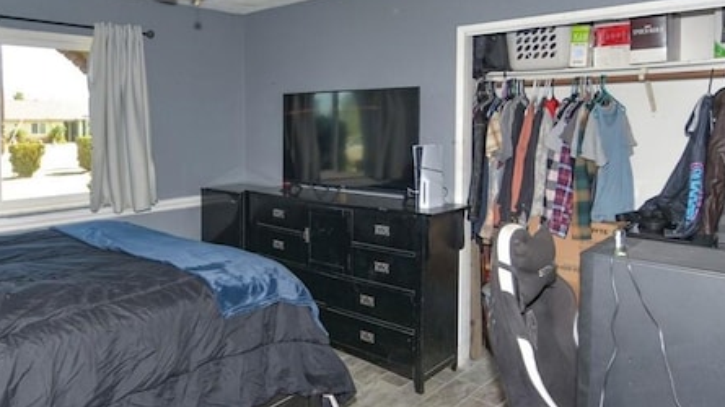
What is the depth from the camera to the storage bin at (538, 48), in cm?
364.5
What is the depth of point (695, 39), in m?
3.18
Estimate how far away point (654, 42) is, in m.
3.25
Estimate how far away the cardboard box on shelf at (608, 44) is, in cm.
339.5
